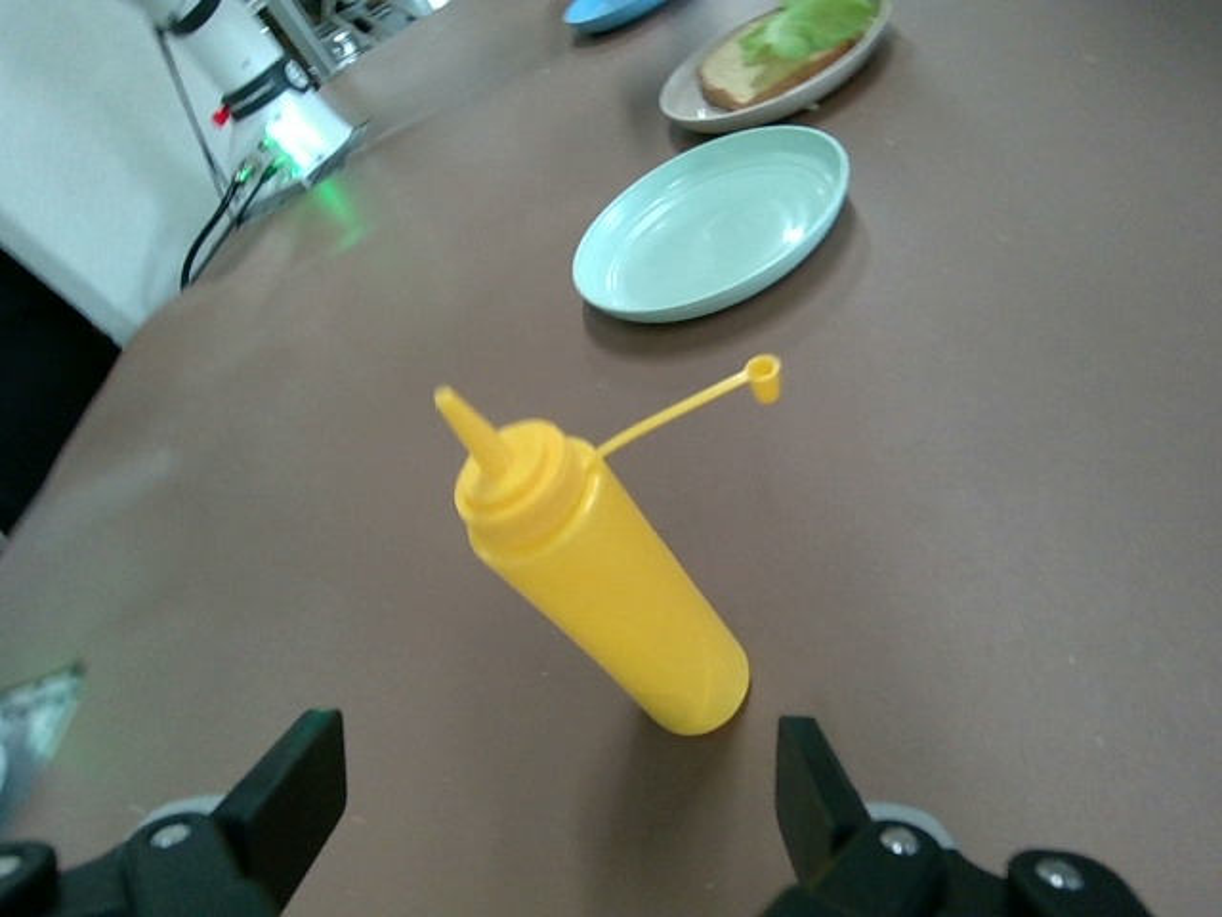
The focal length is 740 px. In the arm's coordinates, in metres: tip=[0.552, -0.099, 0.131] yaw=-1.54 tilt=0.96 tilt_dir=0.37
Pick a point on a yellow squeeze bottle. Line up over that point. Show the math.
Yellow squeeze bottle: pixel (548, 514)
Spot straight below the gripper: (756, 880)
Gap right in the picture ≈ -0.003 m
Gap up in the picture ≈ 0.057 m
Picture right, in the arm's axes = (cos(yaw), sin(yaw)) = (cos(-1.54), sin(-1.54)) = (0.031, -1.000)
Picture up, in the arm's axes = (-sin(yaw), cos(yaw)) = (1.000, 0.031)
Move = gap right * picture right + gap up * picture up = -0.003 * (0.031, -1.000) + 0.057 * (1.000, 0.031) = (0.057, 0.005) m
Goal = tip + move = (0.552, -0.099) + (0.057, 0.005) = (0.609, -0.094) m
Length of the move = sqrt(0.057^2 + 0.005^2) = 0.057 m
Lined up before the move (within 0.02 m)? 0.057 >= 0.02, so no
